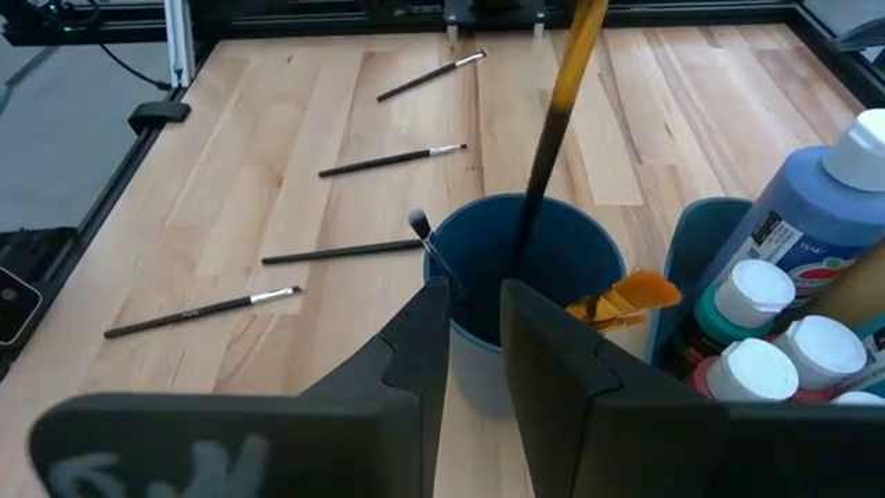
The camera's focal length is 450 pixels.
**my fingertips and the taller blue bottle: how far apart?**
177 mm

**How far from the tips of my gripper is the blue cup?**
127 mm

